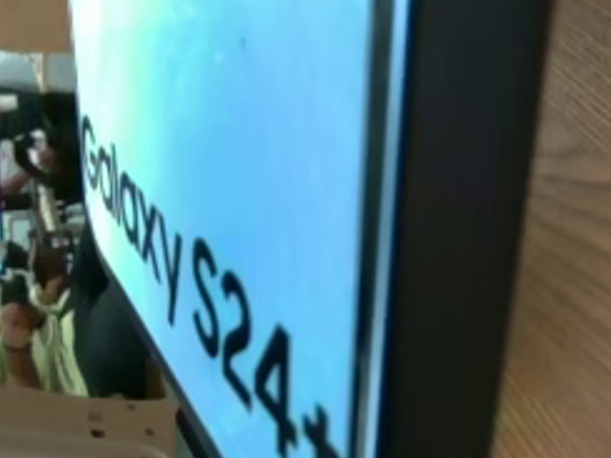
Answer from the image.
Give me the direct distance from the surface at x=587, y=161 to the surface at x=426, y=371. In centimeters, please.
35.7
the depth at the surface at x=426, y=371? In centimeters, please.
4.3
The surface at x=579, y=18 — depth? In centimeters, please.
37.9
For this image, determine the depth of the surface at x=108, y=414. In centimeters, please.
39.2
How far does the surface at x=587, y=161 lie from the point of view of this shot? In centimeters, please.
37.9
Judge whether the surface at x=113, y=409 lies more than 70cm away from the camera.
No
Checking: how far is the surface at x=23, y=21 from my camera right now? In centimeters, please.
80.6
